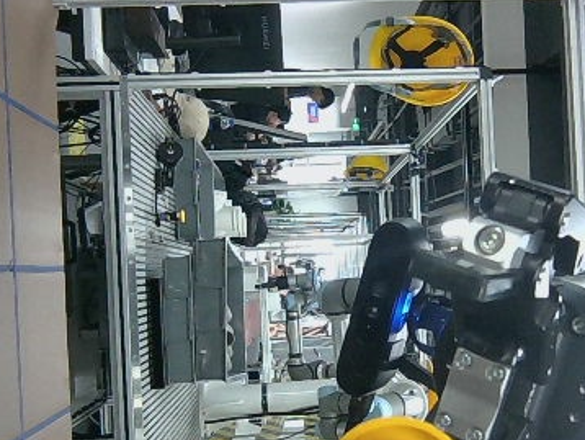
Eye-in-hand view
- Can you tell if the surface at <533, 434> is more than 0.15 m away from the camera?
(A) No
(B) Yes
- (B) Yes
- So how far away from us is the surface at <522, 355> in this picture?
(A) 0.130 m
(B) 0.248 m
- (B) 0.248 m
- How far does the surface at <522, 355> sit from the surface at <26, 43>?
(A) 0.642 m
(B) 1.129 m
- (B) 1.129 m
- Need depth of the surface at <5, 97> from the camera.
(A) 0.707 m
(B) 1.757 m
(C) 1.114 m
(D) 2.769 m
- (C) 1.114 m
- In terms of distance to the camera, which is greater: the surface at <448, 62> or the surface at <40, 324>?
(A) the surface at <40, 324>
(B) the surface at <448, 62>
- (B) the surface at <448, 62>
- I'd like the distance from the camera to the surface at <26, 43>.
(A) 2.307 m
(B) 1.218 m
- (B) 1.218 m
- Depth estimate for the surface at <10, 368>, please.
(A) 1.060 m
(B) 0.147 m
(C) 0.548 m
(D) 0.283 m
- (A) 1.060 m
